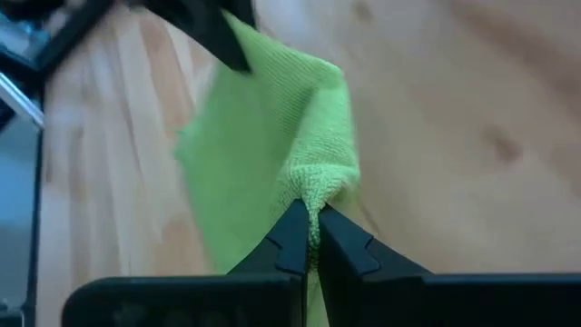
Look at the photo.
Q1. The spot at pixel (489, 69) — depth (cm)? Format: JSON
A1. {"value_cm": 17.2}

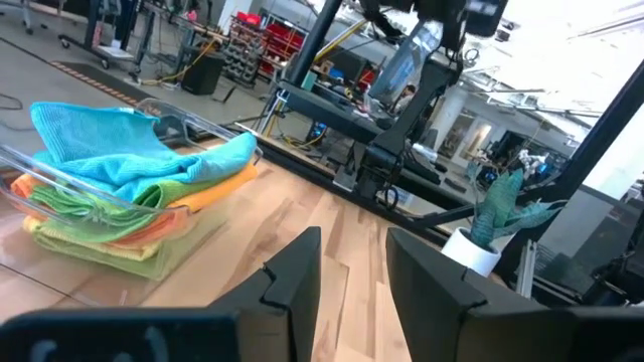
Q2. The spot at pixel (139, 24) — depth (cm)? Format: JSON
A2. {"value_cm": 352.2}

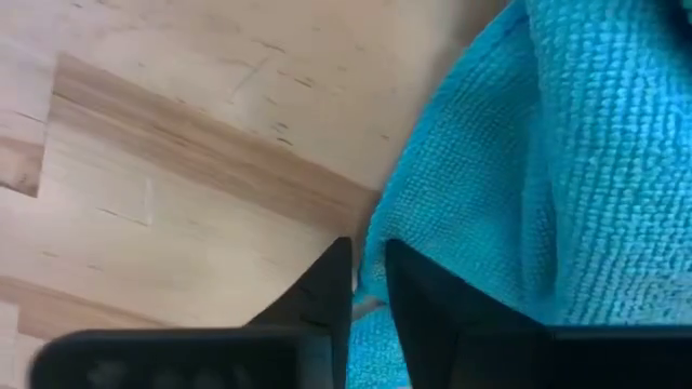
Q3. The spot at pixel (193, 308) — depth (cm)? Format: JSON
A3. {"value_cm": 11.7}

